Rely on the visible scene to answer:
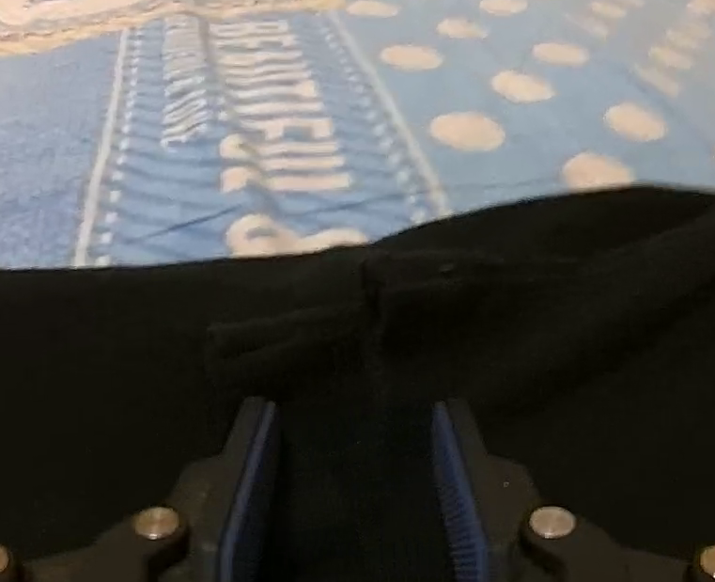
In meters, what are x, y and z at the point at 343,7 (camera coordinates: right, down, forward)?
(-0.008, -0.173, 0.321)

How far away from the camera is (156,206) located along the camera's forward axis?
19.0 centimetres

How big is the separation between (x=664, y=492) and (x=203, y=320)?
0.116 meters

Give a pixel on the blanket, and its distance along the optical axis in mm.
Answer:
(12,152), 210 mm

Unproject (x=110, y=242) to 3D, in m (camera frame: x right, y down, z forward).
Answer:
(-0.082, -0.016, 0.178)

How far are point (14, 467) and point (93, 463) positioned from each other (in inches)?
0.81

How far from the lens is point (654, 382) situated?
132 mm

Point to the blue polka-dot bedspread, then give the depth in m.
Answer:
[510, 49], 0.290 m

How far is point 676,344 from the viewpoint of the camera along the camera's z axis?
139mm

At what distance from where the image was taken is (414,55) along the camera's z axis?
279mm

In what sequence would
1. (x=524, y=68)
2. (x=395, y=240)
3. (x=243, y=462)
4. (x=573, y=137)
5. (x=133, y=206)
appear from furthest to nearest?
(x=524, y=68)
(x=573, y=137)
(x=133, y=206)
(x=395, y=240)
(x=243, y=462)

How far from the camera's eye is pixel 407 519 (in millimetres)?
112

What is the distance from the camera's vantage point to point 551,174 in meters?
0.214

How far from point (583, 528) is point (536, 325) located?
0.070 metres

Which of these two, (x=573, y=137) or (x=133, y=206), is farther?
(x=573, y=137)

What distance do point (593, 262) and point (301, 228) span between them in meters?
0.092

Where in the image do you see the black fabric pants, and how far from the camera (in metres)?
[604,340], 0.135 metres

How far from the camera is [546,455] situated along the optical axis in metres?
0.121

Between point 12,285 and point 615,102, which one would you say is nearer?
point 12,285

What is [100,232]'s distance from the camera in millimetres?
181
